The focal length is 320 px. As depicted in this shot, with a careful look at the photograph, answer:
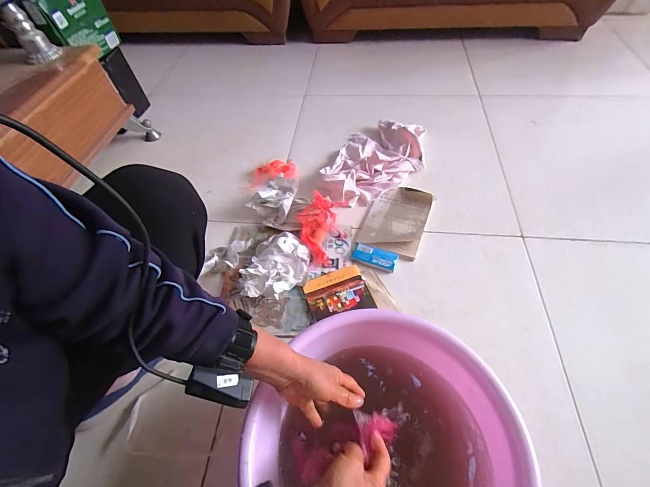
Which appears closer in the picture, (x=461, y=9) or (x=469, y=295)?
(x=469, y=295)

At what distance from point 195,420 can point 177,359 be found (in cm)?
26.2

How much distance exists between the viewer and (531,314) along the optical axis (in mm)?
636

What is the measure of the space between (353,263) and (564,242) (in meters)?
0.482

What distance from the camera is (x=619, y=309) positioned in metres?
0.626

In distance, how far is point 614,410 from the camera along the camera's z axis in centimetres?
53.4

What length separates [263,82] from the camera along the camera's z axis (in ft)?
4.173

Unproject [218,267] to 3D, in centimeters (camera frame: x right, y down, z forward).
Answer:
(-23.6, 5.4, 70.5)

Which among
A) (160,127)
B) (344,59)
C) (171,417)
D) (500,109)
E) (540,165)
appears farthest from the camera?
(344,59)

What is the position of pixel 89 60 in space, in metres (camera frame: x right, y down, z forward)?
(-0.606, -0.471, 0.817)

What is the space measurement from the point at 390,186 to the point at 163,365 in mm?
653

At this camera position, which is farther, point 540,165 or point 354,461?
point 540,165

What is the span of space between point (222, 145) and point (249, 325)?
3.021 ft

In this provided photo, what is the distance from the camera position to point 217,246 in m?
0.777

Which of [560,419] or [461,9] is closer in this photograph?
[560,419]

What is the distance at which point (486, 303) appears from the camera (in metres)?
0.652

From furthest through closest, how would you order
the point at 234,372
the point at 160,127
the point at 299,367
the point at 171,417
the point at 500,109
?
1. the point at 160,127
2. the point at 500,109
3. the point at 171,417
4. the point at 299,367
5. the point at 234,372

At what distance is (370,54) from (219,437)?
4.654 feet

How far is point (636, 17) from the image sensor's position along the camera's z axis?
130.2 cm

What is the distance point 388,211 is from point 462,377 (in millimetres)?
422

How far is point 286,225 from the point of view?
0.776 m

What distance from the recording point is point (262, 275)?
0.643m

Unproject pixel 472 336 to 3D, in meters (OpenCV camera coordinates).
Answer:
(0.286, 0.180, 0.616)
